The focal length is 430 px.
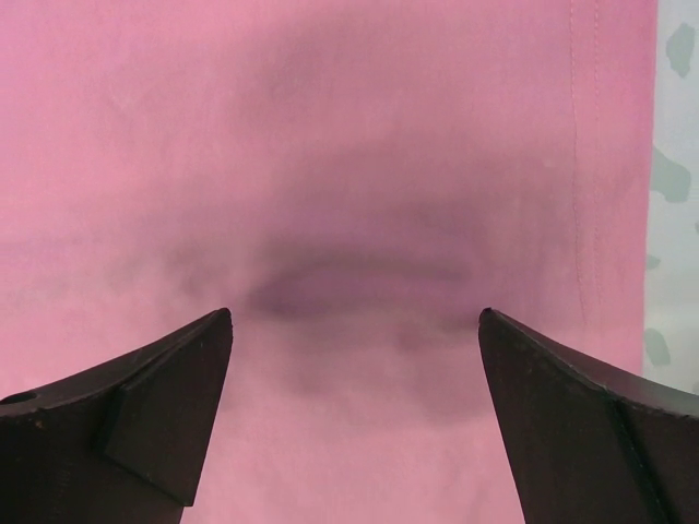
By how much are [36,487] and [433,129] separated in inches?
5.12

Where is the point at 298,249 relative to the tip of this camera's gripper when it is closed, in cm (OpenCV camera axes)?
(-2.0, -2.5, 0.5)

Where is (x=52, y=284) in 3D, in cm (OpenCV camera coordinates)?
(-11.4, 0.6, 15.9)

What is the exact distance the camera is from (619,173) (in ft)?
0.472

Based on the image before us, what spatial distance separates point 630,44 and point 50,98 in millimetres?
182

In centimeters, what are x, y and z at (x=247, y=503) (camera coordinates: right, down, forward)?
(-5.2, 11.0, 19.9)

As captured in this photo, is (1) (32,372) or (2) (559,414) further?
(1) (32,372)

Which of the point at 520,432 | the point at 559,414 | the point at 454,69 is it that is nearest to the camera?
the point at 559,414

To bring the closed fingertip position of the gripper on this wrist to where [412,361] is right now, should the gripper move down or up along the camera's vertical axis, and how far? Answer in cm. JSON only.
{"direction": "down", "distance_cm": 1.9}

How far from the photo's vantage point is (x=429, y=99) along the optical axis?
5.35 inches

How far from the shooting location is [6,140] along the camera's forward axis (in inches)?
5.53

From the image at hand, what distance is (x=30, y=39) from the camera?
13.0 centimetres

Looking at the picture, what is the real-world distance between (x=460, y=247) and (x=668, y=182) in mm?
73

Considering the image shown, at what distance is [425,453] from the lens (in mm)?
188

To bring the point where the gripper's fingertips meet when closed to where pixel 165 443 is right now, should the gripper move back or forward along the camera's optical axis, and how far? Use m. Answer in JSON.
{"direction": "back", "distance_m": 0.051}

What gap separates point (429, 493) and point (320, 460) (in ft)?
0.176

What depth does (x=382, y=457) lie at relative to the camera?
18.8cm

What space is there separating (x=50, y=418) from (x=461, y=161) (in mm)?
127

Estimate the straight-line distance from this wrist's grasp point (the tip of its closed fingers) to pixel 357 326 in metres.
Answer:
0.016

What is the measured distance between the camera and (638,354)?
169mm

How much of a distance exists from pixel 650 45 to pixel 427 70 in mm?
68

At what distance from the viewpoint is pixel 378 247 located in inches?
6.04

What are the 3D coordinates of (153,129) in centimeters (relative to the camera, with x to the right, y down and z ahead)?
(-6.7, -4.6, 13.9)

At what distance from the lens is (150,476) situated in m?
0.091

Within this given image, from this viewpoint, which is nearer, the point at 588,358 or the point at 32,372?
the point at 588,358

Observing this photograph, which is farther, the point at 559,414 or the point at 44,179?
the point at 44,179

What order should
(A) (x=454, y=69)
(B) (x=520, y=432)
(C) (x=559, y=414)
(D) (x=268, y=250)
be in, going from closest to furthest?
(C) (x=559, y=414) < (B) (x=520, y=432) < (A) (x=454, y=69) < (D) (x=268, y=250)
